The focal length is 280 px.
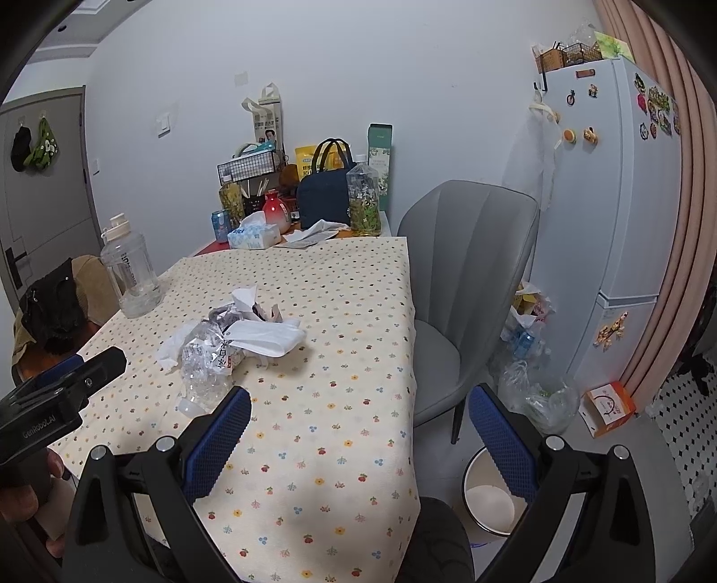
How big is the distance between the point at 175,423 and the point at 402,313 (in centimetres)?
35.2

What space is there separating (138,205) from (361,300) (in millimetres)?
1549

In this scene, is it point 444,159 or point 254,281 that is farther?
point 444,159

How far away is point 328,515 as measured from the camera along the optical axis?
0.174 m

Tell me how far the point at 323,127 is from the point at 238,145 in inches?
15.41

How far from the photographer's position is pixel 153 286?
1.638 ft

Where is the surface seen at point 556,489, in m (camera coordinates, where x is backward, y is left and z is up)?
(-0.045, -0.050, -0.046)

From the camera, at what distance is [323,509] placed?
0.586ft

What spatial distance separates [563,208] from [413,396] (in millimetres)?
1045

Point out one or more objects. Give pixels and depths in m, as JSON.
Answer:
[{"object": "bin", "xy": [491, 498], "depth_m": 0.550}]

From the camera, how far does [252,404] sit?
27.9cm

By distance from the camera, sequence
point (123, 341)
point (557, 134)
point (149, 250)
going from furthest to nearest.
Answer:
1. point (149, 250)
2. point (557, 134)
3. point (123, 341)

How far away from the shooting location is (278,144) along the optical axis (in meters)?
0.934

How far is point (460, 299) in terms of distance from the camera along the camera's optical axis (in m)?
0.747

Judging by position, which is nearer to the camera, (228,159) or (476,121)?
(476,121)

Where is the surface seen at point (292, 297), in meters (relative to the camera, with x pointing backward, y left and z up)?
(-0.480, 0.116, 0.018)

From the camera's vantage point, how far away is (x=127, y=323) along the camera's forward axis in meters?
0.450

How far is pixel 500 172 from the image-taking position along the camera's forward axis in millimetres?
974
